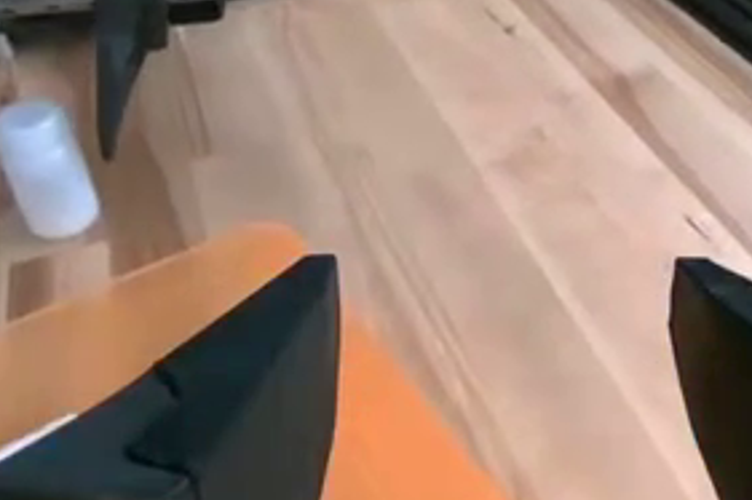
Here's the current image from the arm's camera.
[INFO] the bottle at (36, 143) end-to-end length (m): 0.065
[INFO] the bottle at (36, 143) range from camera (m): 0.376
